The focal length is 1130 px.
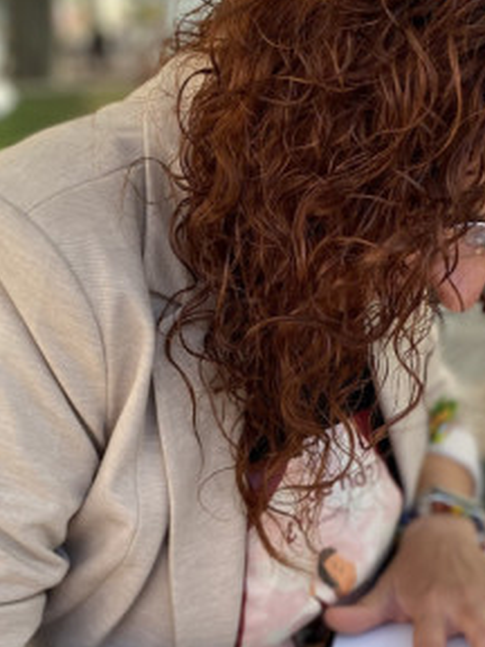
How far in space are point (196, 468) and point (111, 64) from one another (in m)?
20.2

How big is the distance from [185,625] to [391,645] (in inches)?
8.4

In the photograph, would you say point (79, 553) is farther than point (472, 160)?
Yes

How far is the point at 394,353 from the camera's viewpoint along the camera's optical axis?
0.84m

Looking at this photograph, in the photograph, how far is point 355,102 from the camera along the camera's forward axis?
68 cm

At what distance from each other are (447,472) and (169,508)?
0.49 m

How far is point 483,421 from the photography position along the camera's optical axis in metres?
3.58

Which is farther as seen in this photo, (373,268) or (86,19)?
(86,19)

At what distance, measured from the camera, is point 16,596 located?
0.78 meters

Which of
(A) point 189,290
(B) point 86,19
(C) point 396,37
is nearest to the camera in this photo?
(C) point 396,37

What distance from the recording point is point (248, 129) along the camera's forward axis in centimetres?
72

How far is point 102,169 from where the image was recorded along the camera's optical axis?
825 millimetres

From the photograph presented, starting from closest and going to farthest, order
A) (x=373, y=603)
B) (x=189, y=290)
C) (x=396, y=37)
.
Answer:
1. (x=396, y=37)
2. (x=189, y=290)
3. (x=373, y=603)

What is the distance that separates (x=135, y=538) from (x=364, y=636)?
0.28 m

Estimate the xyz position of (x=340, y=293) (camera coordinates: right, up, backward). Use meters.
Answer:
(0.06, 0.02, -0.72)

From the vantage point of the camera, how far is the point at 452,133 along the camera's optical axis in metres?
0.67

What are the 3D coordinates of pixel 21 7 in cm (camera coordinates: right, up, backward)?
(-211, 299, -1143)

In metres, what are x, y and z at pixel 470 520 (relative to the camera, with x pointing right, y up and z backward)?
(0.24, -0.20, -1.16)

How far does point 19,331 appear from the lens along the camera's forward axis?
76cm

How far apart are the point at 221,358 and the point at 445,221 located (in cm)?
19

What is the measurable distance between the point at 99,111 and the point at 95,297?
0.60 ft

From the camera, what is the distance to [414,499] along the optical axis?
47.8 inches

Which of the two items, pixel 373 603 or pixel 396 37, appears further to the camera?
pixel 373 603
